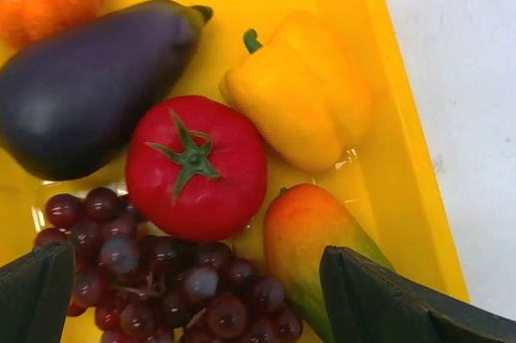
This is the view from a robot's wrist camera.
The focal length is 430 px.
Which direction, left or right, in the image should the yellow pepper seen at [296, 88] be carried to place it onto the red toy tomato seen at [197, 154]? left
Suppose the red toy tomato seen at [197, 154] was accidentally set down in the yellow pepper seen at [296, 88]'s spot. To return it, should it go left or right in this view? left
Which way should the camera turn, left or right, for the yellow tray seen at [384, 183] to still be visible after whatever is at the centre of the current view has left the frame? right
